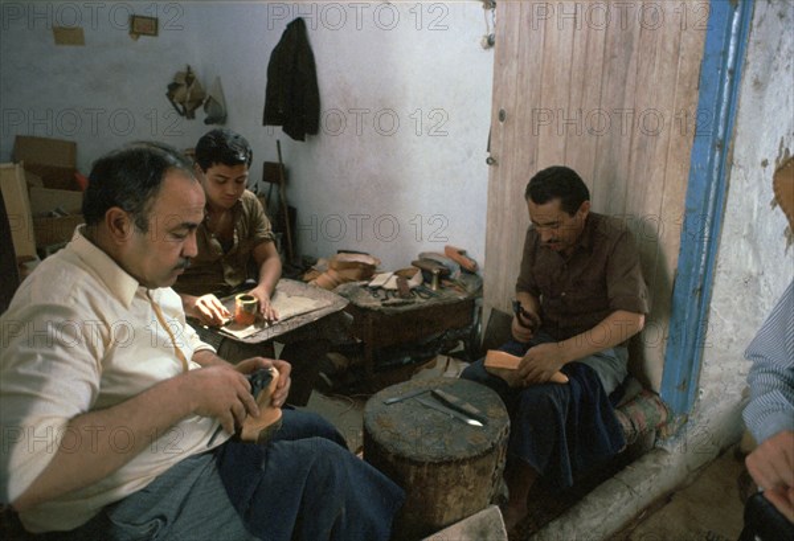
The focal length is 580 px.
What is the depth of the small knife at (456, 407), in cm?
231.4
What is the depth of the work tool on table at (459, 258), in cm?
465.0
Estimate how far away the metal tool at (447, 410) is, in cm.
227.6
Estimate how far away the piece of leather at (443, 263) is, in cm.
455.9
